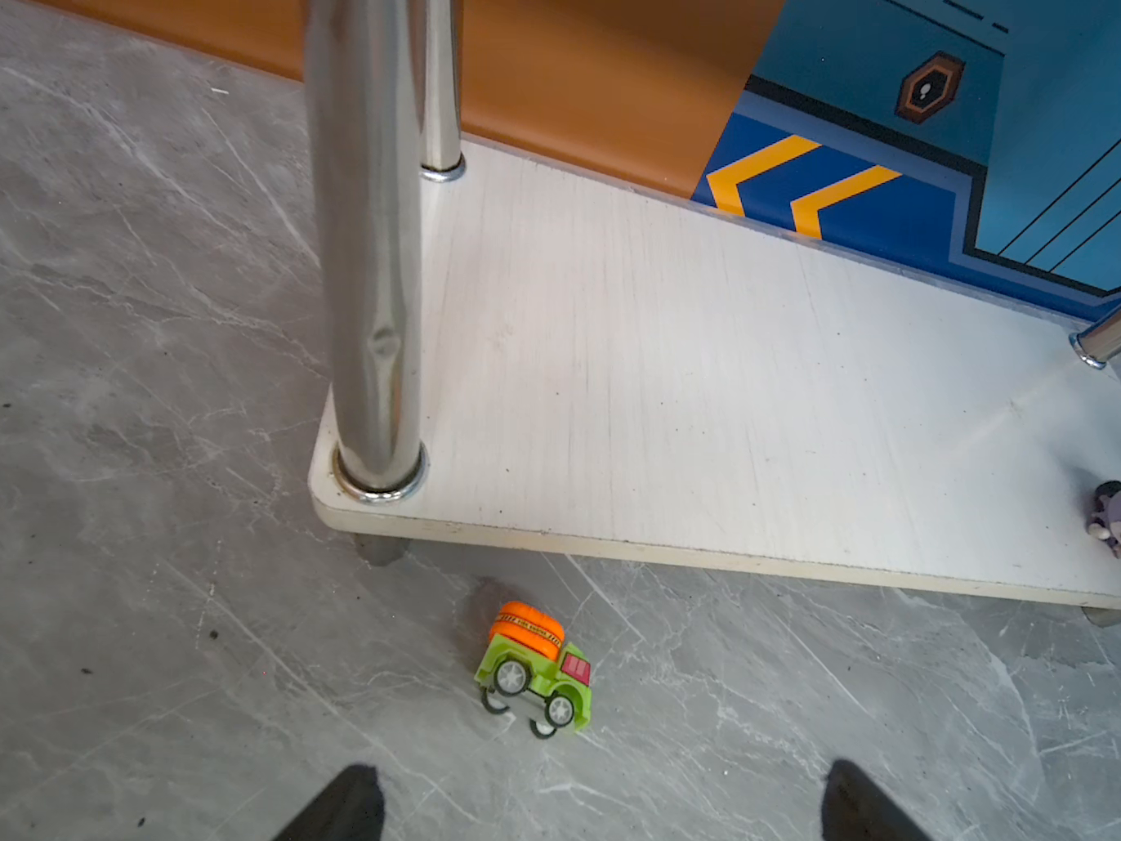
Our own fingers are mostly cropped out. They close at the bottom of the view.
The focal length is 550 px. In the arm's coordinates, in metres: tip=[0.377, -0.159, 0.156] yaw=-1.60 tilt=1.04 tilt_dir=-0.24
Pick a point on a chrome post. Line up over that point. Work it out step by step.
Chrome post: pixel (362, 110)
Spot straight below the gripper: (471, 817)
Error right in the picture ≈ -0.054 m
Error up in the picture ≈ 0.086 m
Picture right, in the arm's axes = (cos(yaw), sin(yaw)) = (cos(-1.60), sin(-1.60)) = (-0.029, -1.000)
Picture up, in the arm's axes = (-sin(yaw), cos(yaw)) = (1.000, -0.029)
Move = error right × picture right + error up × picture up = -0.054 × (-0.029, -1.000) + 0.086 × (1.000, -0.029) = (0.088, 0.052) m
Target = tip + move = (0.377, -0.159) + (0.088, 0.052) = (0.465, -0.107) m
Length of the move = √(0.088² + 0.052²) = 0.102 m
Already lined up (within 0.02 m)? 0.102 ≥ 0.02, so no
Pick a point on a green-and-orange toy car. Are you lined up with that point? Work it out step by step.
Green-and-orange toy car: pixel (536, 668)
Spot straight below the gripper: (471, 817)
Error right in the picture ≈ 0.017 m
Error up in the picture ≈ 0.047 m
Picture right, in the arm's axes = (cos(yaw), sin(yaw)) = (cos(-1.60), sin(-1.60)) = (-0.029, -1.000)
Picture up, in the arm's axes = (-sin(yaw), cos(yaw)) = (1.000, -0.029)
Move = error right × picture right + error up × picture up = 0.017 × (-0.029, -1.000) + 0.047 × (1.000, -0.029) = (0.047, -0.018) m
Target = tip + move = (0.377, -0.159) + (0.047, -0.018) = (0.424, -0.177) m
Length of the move = √(0.047² + (-0.018)²) = 0.050 m
Lined up (within 0.02 m)? 0.050 ≥ 0.02, so no
